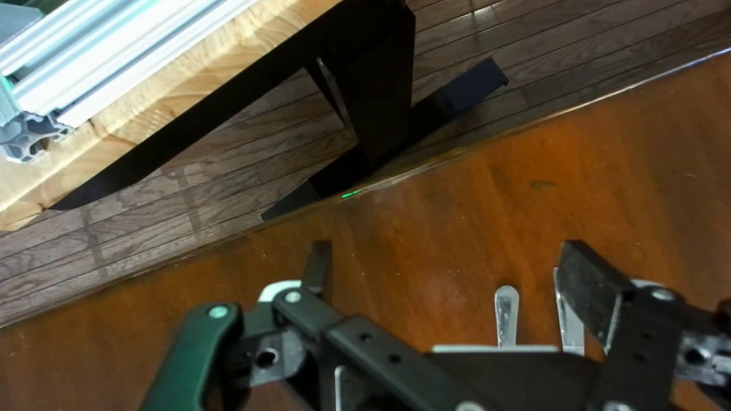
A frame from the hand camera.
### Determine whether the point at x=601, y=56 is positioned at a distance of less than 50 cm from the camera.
no

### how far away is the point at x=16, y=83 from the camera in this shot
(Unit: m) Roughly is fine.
0.24 m

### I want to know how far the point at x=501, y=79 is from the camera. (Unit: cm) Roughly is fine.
104 cm

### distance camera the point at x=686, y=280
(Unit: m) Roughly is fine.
0.24 m

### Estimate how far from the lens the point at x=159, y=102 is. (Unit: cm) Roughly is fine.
27 cm

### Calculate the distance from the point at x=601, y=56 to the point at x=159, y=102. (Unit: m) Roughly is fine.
1.12 m

